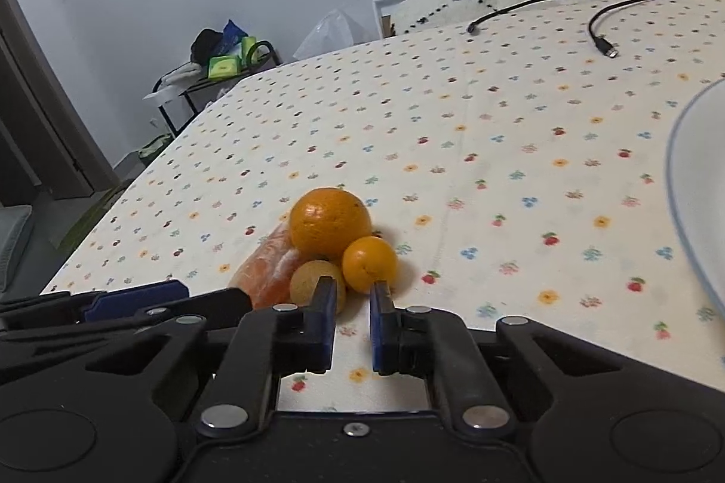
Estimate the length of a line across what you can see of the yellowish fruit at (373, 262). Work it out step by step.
True span ≈ 2.4 cm
Endpoints: (343, 272), (396, 256)
Span in pixels = √((396 - 343)² + (272 - 256)²) = 55 px
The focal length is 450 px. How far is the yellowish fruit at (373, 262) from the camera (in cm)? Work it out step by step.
Distance = focal length · true span / span in pixels = 450 · 2.4 / 55 = 19.6 cm
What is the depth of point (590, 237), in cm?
17.4
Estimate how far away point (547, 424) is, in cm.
5.2
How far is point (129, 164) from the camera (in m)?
2.564
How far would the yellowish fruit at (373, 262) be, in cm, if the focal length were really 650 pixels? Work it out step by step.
Distance = focal length · true span / span in pixels = 650 · 2.4 / 55 = 28.4 cm
